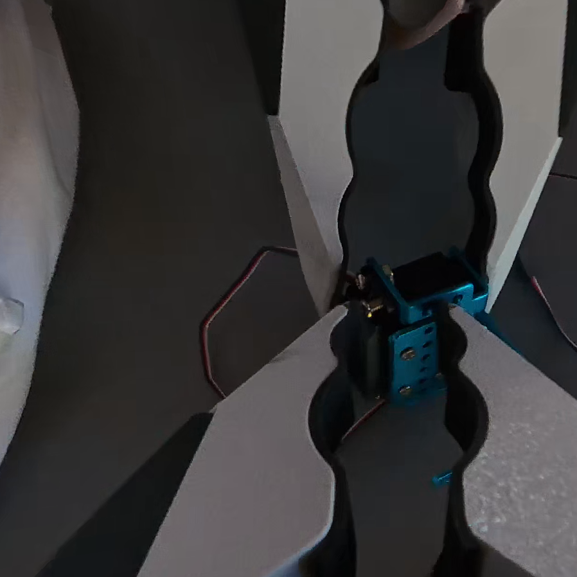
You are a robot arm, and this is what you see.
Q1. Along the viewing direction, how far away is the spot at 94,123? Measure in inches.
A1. 10.3 in

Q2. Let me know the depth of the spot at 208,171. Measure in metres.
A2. 0.243 m

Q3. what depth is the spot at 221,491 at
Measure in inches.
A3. 3.2 in

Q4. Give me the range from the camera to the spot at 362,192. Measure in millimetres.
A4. 225 mm

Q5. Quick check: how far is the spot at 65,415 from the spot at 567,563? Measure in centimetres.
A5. 20.6 cm

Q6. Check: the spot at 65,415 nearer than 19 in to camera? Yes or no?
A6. yes

